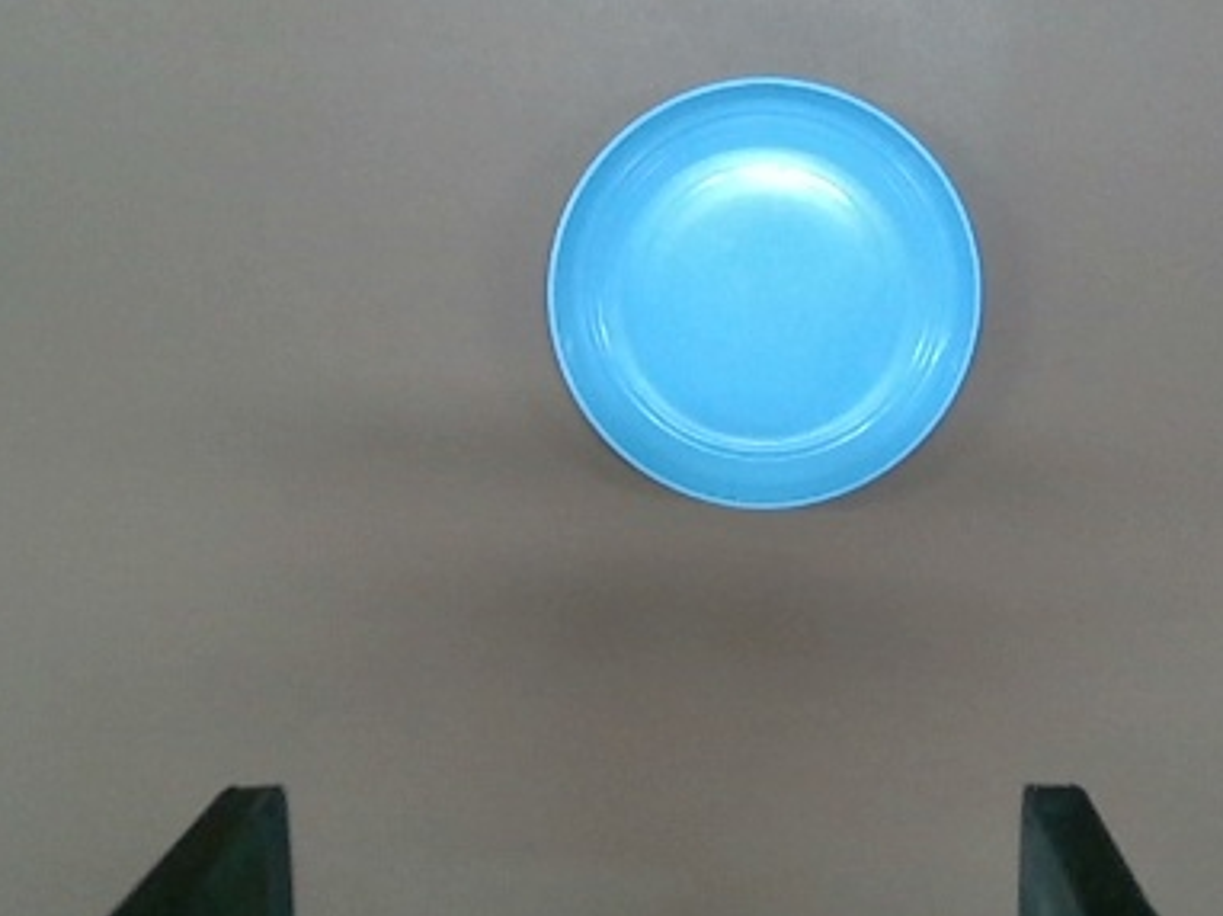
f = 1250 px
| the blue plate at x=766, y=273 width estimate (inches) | 7.7 |
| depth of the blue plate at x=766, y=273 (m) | 0.579 |
